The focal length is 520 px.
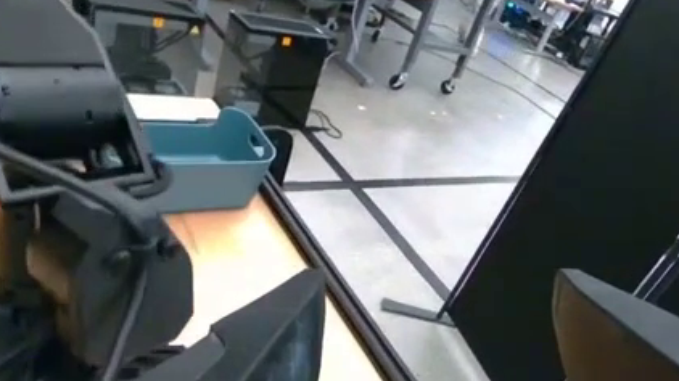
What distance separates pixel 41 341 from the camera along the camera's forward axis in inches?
11.40

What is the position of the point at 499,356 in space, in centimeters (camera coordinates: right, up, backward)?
(52.2, -54.0, -164.8)

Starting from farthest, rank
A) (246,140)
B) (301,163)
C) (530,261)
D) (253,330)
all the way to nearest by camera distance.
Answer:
1. (301,163)
2. (530,261)
3. (246,140)
4. (253,330)

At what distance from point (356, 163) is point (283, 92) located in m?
0.534

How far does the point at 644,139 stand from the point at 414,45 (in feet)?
9.238

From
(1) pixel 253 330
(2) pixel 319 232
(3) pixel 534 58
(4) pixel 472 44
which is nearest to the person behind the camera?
(1) pixel 253 330

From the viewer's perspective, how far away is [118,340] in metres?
0.249

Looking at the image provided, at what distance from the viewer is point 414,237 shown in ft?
7.586

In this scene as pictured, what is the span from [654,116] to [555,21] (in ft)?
13.858

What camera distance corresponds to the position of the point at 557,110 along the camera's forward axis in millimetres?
4429

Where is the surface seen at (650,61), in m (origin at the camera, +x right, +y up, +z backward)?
(0.782, 0.324, -1.248)

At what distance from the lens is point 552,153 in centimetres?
151.0

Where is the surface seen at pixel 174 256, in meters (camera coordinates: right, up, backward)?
(-0.082, -0.033, -0.266)

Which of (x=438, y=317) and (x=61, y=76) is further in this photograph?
(x=438, y=317)

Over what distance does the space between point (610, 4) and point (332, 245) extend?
13.460 ft

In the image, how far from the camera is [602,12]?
15.368 ft

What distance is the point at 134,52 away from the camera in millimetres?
2259

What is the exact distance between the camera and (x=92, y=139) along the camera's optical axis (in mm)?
285

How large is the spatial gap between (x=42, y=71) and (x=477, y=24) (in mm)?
4374

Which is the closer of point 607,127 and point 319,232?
point 607,127

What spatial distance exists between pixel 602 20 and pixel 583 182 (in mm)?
4086

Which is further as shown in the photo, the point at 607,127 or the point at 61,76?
the point at 607,127

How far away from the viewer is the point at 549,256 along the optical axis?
4.918 feet
